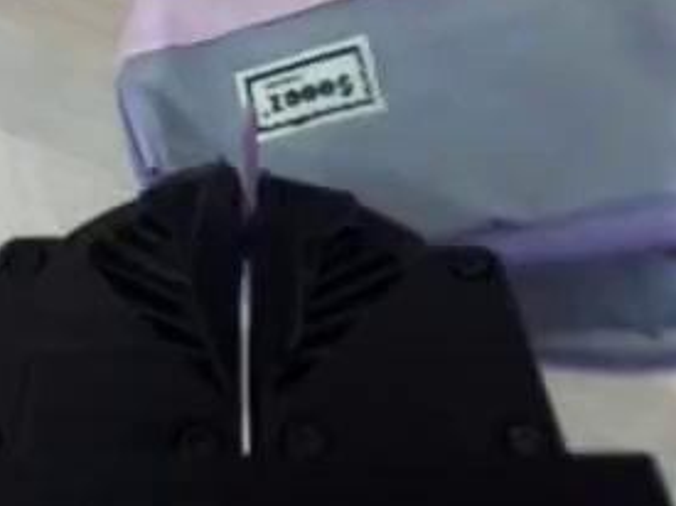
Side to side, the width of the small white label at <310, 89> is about 2.1 centimetres.
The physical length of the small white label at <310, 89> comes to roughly 3.6 centimetres.
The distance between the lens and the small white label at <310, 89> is 24.1 centimetres.
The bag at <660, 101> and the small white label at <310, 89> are 8.5 centimetres apart.
